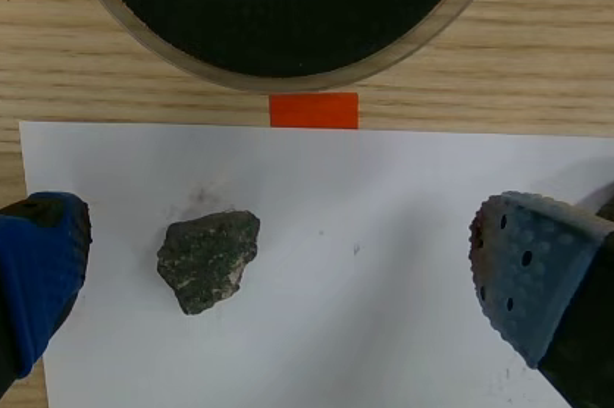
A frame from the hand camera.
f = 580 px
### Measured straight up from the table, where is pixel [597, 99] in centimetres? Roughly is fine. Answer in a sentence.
Its height is 0 cm.

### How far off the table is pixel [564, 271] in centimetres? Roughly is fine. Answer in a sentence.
Its height is 5 cm.

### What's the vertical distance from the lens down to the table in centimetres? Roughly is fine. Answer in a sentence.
The camera is at 13 cm.

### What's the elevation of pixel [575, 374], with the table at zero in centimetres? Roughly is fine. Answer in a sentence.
It's 5 cm up.

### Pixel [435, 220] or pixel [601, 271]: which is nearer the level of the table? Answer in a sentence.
It's pixel [435, 220].

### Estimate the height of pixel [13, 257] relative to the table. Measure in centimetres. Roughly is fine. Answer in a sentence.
It's 5 cm up.

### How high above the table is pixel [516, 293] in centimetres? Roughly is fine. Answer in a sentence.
Its height is 4 cm.

